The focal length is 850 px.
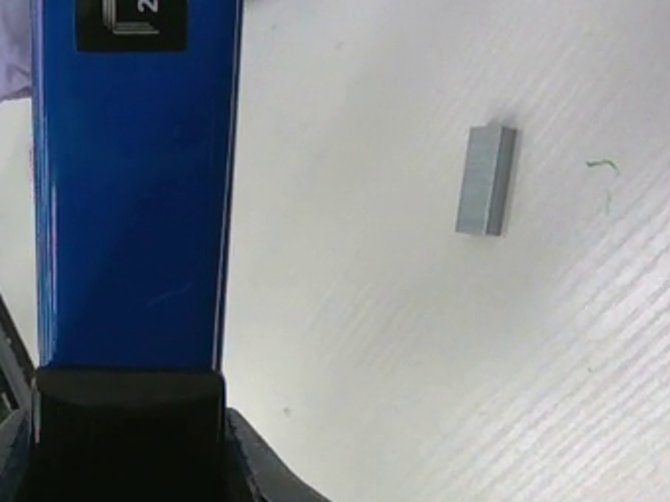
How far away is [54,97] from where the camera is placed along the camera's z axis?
0.098 metres

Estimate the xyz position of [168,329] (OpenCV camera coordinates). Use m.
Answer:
(-0.021, 0.010, 0.108)

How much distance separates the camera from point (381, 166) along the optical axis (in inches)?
13.70

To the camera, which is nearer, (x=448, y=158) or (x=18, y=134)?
(x=448, y=158)

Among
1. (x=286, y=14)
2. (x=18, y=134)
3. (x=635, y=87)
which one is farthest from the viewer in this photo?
(x=18, y=134)

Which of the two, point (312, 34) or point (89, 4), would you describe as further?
point (312, 34)

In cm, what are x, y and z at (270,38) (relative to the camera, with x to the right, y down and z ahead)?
(-3.0, -9.5, 39.6)

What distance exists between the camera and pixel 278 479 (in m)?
0.107

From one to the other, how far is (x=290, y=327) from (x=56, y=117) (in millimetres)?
279

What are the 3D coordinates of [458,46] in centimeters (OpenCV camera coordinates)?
(4.1, -7.2, 32.9)

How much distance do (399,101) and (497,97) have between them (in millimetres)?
42

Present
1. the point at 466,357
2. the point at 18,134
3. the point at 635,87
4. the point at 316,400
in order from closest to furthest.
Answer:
the point at 635,87, the point at 466,357, the point at 316,400, the point at 18,134

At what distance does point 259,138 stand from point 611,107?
0.158 meters

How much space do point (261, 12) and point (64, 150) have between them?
1.039 ft

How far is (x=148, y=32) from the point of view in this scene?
100 millimetres

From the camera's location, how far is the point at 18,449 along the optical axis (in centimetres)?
11.2

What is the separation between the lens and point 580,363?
0.947ft

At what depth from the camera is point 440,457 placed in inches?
12.53

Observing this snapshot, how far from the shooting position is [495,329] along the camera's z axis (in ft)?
1.015

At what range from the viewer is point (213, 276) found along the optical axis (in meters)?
0.108

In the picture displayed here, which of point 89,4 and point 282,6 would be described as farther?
point 282,6

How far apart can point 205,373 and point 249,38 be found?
31.8cm

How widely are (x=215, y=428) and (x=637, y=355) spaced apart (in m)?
0.198
